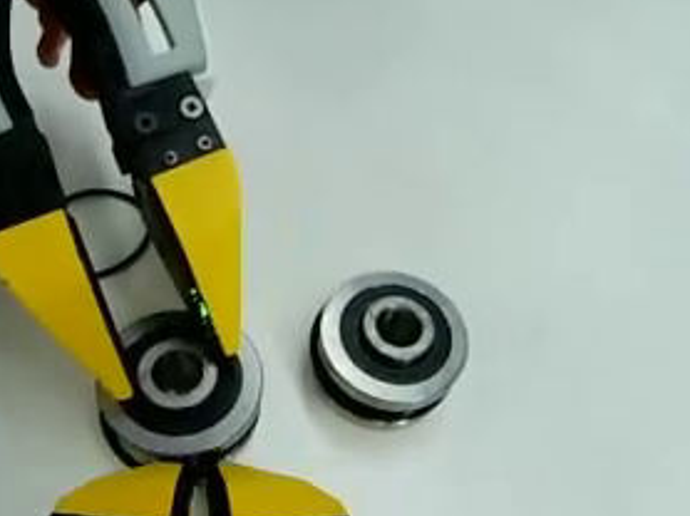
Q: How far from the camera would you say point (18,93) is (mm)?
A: About 109 mm.
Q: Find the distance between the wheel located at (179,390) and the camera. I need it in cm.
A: It's 11.9 cm away.
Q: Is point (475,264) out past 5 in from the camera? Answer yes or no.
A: yes
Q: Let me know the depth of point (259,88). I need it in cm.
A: It's roughly 24.0 cm from the lens.
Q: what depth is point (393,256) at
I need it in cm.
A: Around 18.3 cm.
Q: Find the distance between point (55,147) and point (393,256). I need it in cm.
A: My estimate is 14.5 cm.
